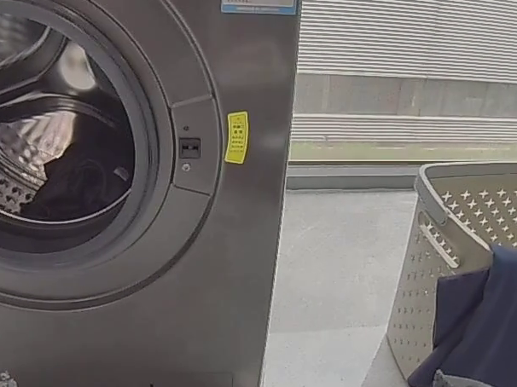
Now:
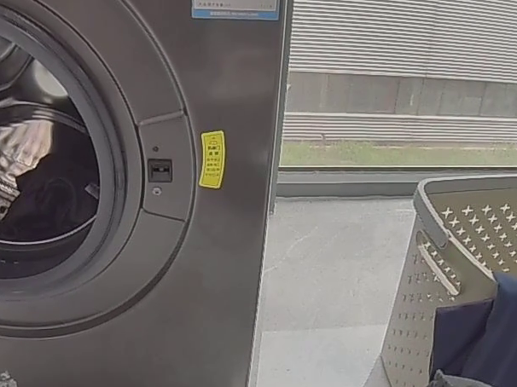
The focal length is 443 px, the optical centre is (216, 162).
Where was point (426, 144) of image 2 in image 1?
[427, 139]
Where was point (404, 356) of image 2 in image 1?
[409, 332]
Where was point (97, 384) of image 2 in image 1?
[123, 356]
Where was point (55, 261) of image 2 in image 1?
[87, 236]
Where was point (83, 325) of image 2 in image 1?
[112, 296]
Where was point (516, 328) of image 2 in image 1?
[511, 295]
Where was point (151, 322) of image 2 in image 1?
[176, 292]
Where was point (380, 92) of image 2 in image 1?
[382, 89]
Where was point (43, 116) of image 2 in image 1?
[67, 108]
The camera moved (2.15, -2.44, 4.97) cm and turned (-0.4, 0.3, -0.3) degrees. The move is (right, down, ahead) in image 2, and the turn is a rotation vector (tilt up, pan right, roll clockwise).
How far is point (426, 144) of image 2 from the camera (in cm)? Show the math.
Match in image 1: (427, 139)
Lens distortion: too large to triangulate
Estimated depth: about 128.5 cm
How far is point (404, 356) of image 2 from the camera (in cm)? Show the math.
Match in image 1: (409, 332)
Lens distortion: too large to triangulate
Estimated depth: about 63.3 cm
